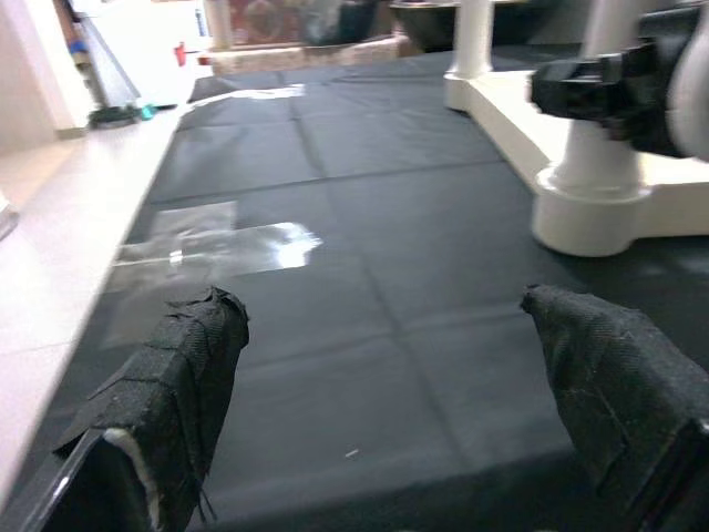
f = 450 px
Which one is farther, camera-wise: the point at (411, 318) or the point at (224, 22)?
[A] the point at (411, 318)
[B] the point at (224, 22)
[B] the point at (224, 22)
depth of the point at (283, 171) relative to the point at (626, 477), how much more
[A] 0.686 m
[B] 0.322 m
[B] 0.322 m
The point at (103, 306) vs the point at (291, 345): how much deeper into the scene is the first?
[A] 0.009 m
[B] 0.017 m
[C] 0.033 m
[C] 0.033 m
